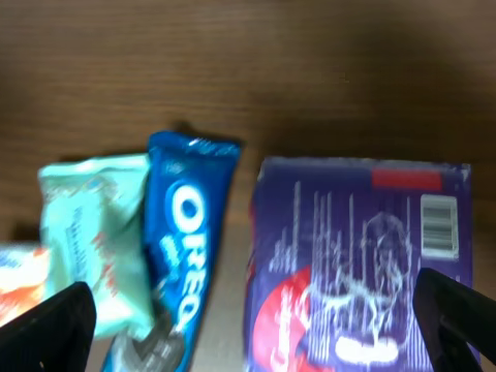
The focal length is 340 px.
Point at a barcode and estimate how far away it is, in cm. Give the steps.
Pixel: (439, 244)
Endpoints: (438, 195), (440, 257)
Apparent size = √((440 - 438)² + (257 - 195)²) = 62 px
True size ≈ 3.2 cm
Depth = focal length · true size / apparent size = 340 · 3.2 / 62 = 17.5 cm
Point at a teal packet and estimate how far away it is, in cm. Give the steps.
Pixel: (93, 189)
Endpoints: (93, 158), (98, 337)
Apparent size = √((98 - 93)² + (337 - 158)²) = 179 px
True size ≈ 11.8 cm
Depth = focal length · true size / apparent size = 340 · 11.8 / 179 = 22.4 cm
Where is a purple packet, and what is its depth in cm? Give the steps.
Pixel: (362, 221)
Endpoints: (249, 265), (471, 265)
Apparent size = 471 - 249 = 222 px
True size ≈ 11.3 cm
Depth = focal length · true size / apparent size = 340 · 11.3 / 222 = 17.3 cm
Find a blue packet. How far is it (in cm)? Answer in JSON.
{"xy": [193, 161], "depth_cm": 22.0}
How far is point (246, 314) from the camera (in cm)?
17.5
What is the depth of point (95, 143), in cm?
26.2
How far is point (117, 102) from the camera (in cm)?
26.6
